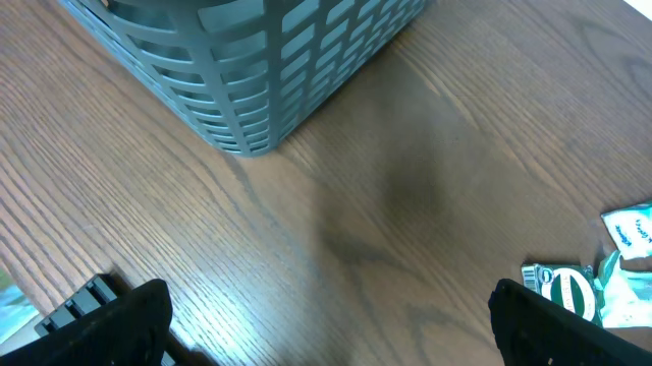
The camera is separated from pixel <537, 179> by 38.3cm.
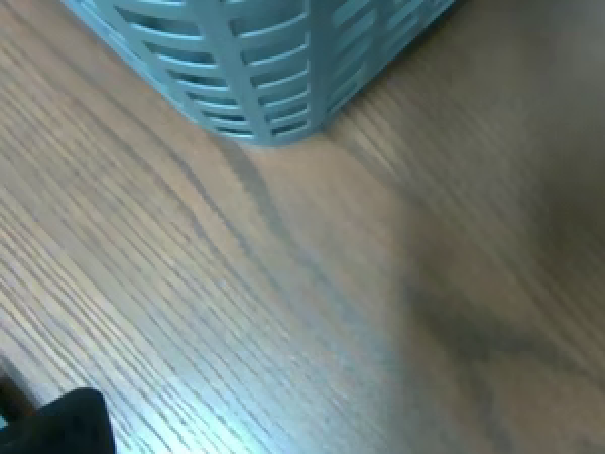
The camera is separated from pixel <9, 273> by 35.4cm.
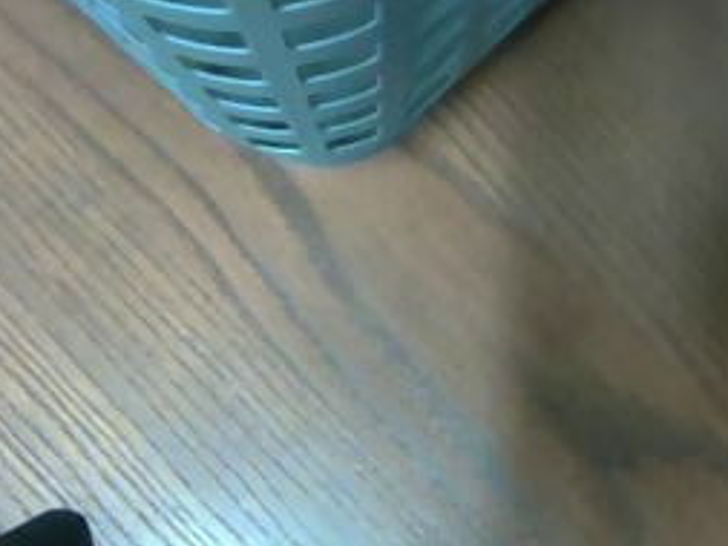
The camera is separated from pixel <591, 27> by 36.6cm.
